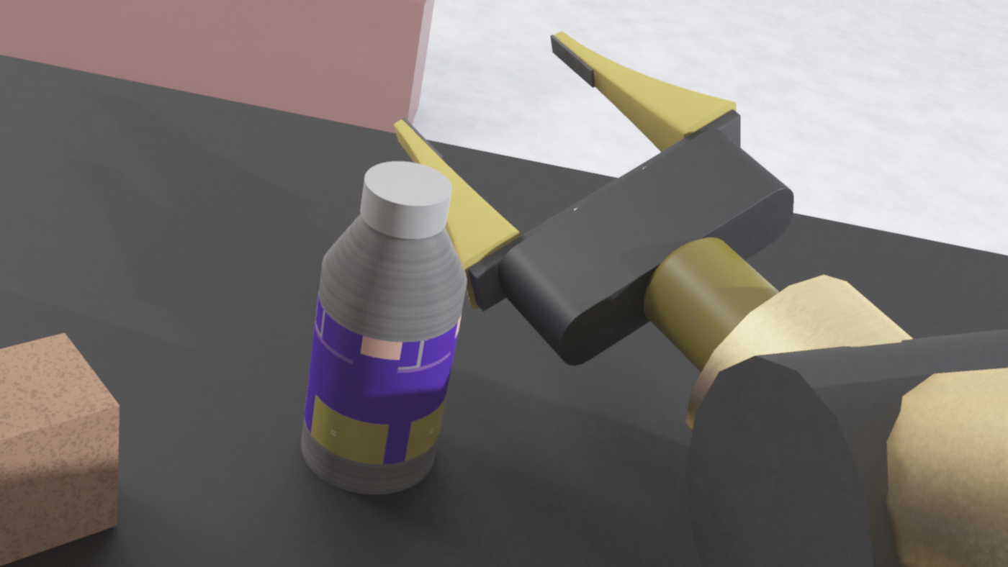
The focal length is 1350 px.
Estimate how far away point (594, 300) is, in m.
0.50
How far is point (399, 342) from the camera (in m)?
0.46
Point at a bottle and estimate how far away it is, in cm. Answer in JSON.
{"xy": [384, 335], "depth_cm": 46.2}
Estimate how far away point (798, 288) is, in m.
0.47
